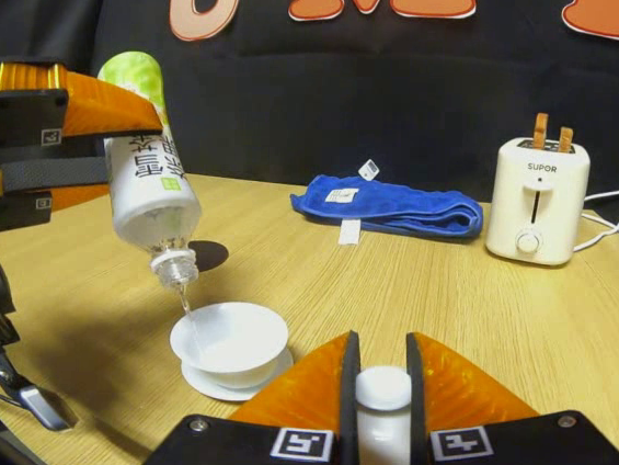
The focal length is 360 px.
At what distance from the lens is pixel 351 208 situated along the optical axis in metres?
0.579

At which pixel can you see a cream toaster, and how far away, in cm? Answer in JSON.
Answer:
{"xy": [541, 201], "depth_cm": 34.6}

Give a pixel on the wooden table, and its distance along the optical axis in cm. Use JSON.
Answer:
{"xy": [550, 348], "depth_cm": 24.1}

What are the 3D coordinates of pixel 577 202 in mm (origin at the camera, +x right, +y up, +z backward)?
(315, 30, -324)

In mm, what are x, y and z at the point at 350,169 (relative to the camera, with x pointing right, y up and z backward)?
(81, 144, -694)

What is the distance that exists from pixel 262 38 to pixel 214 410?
0.726 meters

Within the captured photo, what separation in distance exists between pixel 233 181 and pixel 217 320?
24.95 inches

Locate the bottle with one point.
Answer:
(146,185)

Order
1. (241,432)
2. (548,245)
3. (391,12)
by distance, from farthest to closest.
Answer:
1. (391,12)
2. (548,245)
3. (241,432)

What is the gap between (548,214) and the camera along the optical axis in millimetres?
346

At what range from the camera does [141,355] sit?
0.278 meters

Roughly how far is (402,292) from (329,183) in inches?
14.71

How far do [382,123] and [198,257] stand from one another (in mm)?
421

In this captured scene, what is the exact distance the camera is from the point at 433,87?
53.0cm

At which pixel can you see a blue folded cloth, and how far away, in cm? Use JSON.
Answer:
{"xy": [388, 206], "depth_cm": 55.0}

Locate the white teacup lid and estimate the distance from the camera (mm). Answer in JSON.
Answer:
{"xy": [383, 398], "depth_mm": 108}

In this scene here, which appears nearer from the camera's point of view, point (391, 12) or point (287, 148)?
point (391, 12)

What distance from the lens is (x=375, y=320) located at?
32.9cm

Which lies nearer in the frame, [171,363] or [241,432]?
[241,432]

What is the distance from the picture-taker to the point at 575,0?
31.4 cm

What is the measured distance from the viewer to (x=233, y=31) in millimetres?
646

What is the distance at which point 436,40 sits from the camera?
0.481 meters
